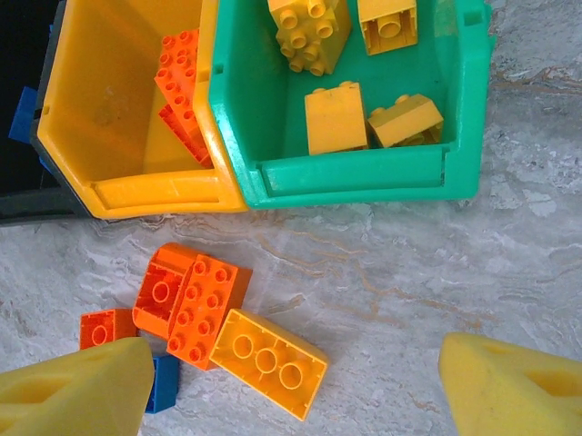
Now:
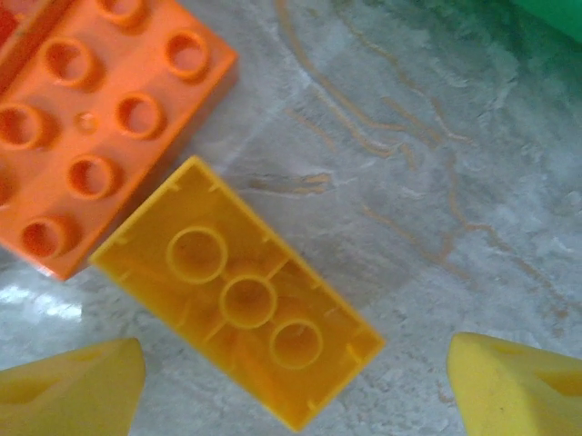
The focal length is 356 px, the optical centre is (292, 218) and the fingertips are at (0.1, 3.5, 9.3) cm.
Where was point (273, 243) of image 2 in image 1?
[267, 332]
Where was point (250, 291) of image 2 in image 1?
[268, 356]
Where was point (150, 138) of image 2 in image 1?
[218, 307]
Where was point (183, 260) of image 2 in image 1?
[239, 350]
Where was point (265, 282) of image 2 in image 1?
[269, 350]
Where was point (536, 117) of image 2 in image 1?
[393, 224]
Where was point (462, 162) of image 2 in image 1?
[362, 262]
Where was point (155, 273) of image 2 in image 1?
[231, 358]
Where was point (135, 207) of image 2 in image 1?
[218, 333]
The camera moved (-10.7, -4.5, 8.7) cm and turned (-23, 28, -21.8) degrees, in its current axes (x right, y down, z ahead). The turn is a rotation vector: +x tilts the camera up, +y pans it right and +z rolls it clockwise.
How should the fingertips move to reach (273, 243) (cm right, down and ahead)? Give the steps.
In image 1: (267, 332)
Lens distortion: small
With the camera's turn undone = (267, 332) rotated by (23, -28, 21.8) degrees = (56, 136)
Parallax in x = 56 - 273 = -217 px
Pixels from centre = 56 - 292 = -236 px
Depth = (focal length × move right - pixels from centre × move ahead) / parallax = (356 × (-10.7) - (-236) × 8.7) / (-217) = (-3809.2 - (-2053.2)) / (-217) = -1756 / (-217) = 8.1 cm
Right of the camera = (x - centre x) × depth / focal length = (273 - 292) × 8.1 / 356 = -0.4 cm
Down from the camera = (y - centre y) × depth / focal length = (243 - 218) × 8.1 / 356 = 0.6 cm
From the fingertips = (right, down, depth) - fingertips = (-0.4, 0.6, 8.1) - (0.1, 3.5, 9.3) = (-0.5, -2.9, -1.2) cm
If I closed now, would that point be between the fingertips? no
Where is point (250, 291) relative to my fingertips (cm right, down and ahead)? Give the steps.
In image 1: (268, 356)
Lens distortion: small
With the camera's turn undone = (268, 356) rotated by (23, -28, 21.8) degrees = (50, 161)
Parallax in x = 50 - 250 = -200 px
Pixels from centre = 50 - 292 = -242 px
Depth = (focal length × move right - pixels from centre × move ahead) / parallax = (356 × (-10.7) - (-242) × 8.7) / (-200) = (-3809.2 - (-2105.4)) / (-200) = -1703.8 / (-200) = 8.5 cm
Right of the camera = (x - centre x) × depth / focal length = (250 - 292) × 8.5 / 356 = -1.0 cm
Down from the camera = (y - centre y) × depth / focal length = (291 - 218) × 8.5 / 356 = 1.7 cm
From the fingertips = (right, down, depth) - fingertips = (-1.0, 1.7, 8.5) - (0.1, 3.5, 9.3) = (-1.1, -1.8, -0.8) cm
If I closed now, would that point be between the fingertips? no
